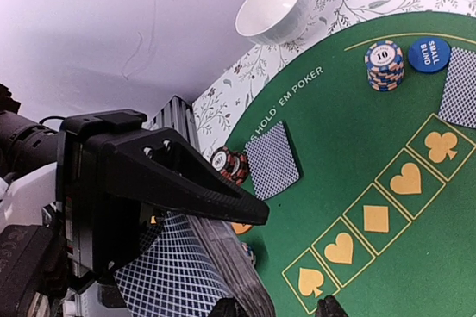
[request] On screen, must the blue disc @ column 429, row 56 move down or up to reach the card @ column 346, row 257?
[reply] down
[request] From the blue disc @ column 429, row 56, is the gripper toward the right or left edge of the image?
[reply] left
[request] I'm trying to figure out the layout here. Is the blue disc @ column 429, row 56 on the left or the right of the card @ column 346, row 257 in the photo?
[reply] right
